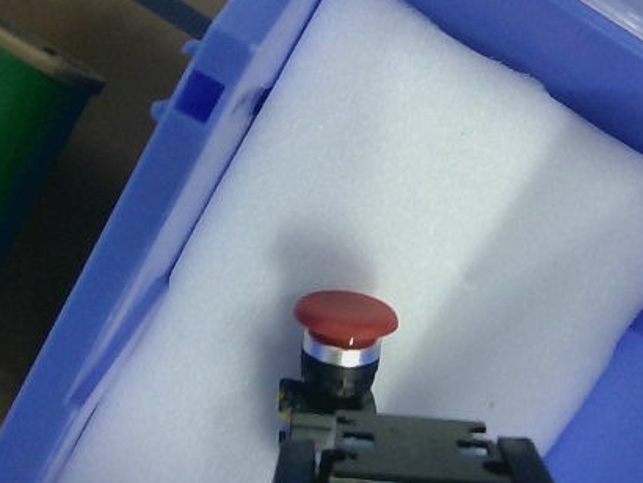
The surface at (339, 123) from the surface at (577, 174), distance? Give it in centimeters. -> They're about 9.6 cm apart.
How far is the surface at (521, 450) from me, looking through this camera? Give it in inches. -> The surface at (521, 450) sits about 5.9 in away.
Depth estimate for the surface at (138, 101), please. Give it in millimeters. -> That's 300 mm.
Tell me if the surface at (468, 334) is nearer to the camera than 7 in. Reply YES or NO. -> NO
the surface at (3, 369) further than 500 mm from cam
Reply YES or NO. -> NO
